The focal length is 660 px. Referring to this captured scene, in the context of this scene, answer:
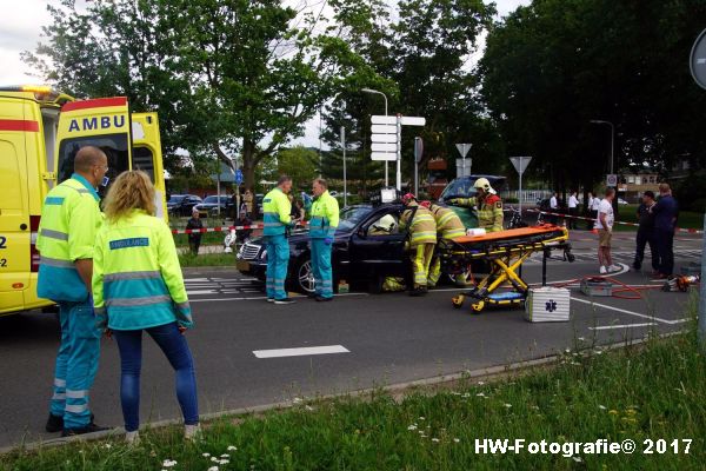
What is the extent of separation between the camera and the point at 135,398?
4.24 metres

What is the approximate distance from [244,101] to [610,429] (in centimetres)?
2903

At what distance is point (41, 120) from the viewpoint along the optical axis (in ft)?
24.8

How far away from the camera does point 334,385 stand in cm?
594

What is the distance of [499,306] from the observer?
396 inches

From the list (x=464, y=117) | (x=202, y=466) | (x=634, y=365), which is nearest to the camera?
(x=202, y=466)

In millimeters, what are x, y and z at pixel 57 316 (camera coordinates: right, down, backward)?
(-4210, 1147, -9320)

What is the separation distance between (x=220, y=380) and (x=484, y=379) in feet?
7.98

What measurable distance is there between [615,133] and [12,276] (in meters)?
42.6

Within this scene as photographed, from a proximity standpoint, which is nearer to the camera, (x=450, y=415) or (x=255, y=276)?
(x=450, y=415)

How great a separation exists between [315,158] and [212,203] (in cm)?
2812

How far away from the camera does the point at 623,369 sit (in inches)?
212

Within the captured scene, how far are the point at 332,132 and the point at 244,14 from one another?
3166 centimetres

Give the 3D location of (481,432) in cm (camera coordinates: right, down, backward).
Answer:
(83, 128, -424)

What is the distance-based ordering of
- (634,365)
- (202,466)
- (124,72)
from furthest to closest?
(124,72) → (634,365) → (202,466)

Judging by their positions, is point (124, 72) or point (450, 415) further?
point (124, 72)

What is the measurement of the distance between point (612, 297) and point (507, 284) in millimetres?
1866

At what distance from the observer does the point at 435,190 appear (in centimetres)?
4972

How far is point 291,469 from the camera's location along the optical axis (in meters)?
3.70

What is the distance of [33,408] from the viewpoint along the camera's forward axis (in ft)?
17.6

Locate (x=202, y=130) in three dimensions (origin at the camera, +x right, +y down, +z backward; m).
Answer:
(-4.64, -3.26, -20.25)

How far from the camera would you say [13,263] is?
7168mm

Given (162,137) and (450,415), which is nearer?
(450,415)
